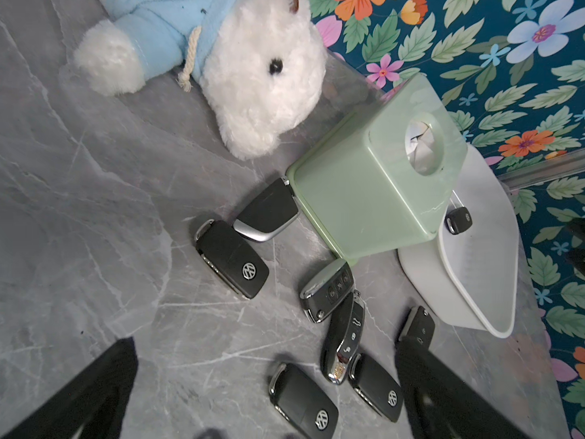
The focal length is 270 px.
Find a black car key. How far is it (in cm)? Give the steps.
Pixel: (301, 401)
Edge pixels: (287, 419), (319, 387)
Span in pixels = sqrt((319 - 287)^2 + (419 - 387)^2) = 45 px
Real span: about 3.4 cm
Depth = focal length * real span / span in pixels = 270 * 3.4 / 45 = 20.4 cm
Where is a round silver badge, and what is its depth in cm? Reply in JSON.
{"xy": [248, 271], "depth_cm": 22.0}
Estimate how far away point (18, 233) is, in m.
0.166
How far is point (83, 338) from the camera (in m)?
0.168
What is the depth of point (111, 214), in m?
0.195
